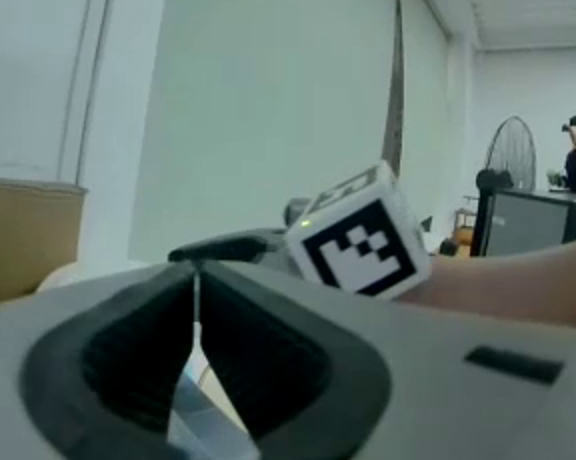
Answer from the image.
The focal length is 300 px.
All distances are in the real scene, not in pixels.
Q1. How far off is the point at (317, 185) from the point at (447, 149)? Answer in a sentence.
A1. A string stretched from the point at (447, 149) to the point at (317, 185) would measure 254.4 cm.

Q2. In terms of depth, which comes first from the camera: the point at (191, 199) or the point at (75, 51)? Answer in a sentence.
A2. Out of the point at (191, 199) and the point at (75, 51), closest to the camera is the point at (75, 51).

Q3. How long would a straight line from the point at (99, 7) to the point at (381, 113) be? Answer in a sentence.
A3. As the crow flies, the point at (99, 7) to the point at (381, 113) is 163.5 cm.

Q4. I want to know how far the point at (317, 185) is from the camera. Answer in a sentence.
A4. Seen from the camera, the point at (317, 185) lies at a depth of 125.0 cm.

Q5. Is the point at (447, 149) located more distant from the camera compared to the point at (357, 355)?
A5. yes

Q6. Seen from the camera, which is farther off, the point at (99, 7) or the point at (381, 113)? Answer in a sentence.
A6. Between the point at (99, 7) and the point at (381, 113), the object deeper in the scene is the point at (381, 113).

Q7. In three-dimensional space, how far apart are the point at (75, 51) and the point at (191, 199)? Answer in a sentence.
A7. Between the point at (75, 51) and the point at (191, 199), the distance is 48.7 cm.

